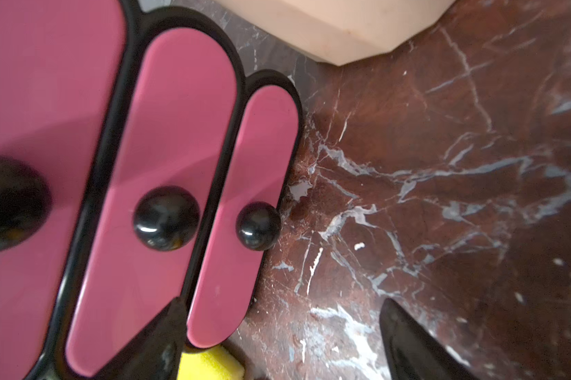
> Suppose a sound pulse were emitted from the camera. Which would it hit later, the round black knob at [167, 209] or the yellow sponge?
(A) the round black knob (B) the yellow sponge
(B)
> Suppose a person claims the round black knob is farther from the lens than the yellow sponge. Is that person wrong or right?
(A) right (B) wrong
(B)
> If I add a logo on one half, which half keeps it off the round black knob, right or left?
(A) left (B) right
(B)
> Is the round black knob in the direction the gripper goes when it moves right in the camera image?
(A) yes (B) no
(B)
